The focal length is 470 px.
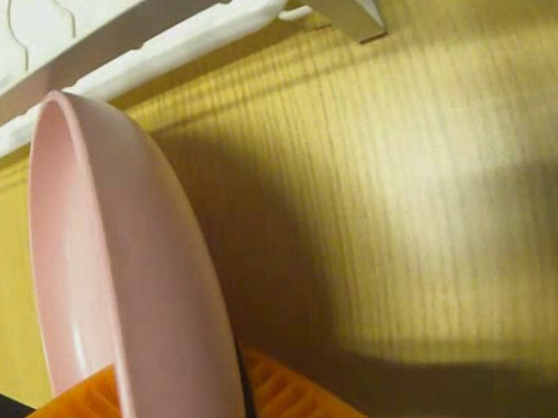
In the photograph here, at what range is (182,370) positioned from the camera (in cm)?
8.3

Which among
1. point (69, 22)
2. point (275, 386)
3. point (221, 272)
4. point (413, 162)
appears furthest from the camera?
point (69, 22)

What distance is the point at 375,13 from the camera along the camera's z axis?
5.89 inches

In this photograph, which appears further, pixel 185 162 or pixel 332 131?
pixel 185 162

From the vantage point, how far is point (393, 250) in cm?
15.9

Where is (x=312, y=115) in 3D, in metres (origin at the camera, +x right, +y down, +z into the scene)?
(0.013, -0.039, 0.171)

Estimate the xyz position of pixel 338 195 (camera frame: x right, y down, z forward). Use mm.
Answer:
(22, -5, 168)

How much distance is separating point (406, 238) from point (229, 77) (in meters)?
0.103

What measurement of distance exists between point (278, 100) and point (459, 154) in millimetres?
73

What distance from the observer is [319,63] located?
0.167 metres

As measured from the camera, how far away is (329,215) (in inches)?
6.71

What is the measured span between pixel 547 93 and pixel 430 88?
0.134 feet

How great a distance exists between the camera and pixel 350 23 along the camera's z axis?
13.3 cm

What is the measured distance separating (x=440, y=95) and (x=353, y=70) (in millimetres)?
34

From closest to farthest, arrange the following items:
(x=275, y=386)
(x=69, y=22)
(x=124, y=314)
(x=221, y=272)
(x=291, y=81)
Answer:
(x=124, y=314)
(x=275, y=386)
(x=291, y=81)
(x=221, y=272)
(x=69, y=22)

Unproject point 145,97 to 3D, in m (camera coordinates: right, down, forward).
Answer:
(-0.064, -0.062, 0.213)

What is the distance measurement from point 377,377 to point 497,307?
5.4cm

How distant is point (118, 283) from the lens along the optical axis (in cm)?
8.4

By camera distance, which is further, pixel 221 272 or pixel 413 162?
pixel 221 272

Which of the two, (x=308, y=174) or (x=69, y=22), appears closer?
(x=308, y=174)

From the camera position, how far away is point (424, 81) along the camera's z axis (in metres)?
0.148

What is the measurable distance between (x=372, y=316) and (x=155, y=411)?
0.104 metres

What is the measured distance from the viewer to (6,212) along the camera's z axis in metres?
0.274
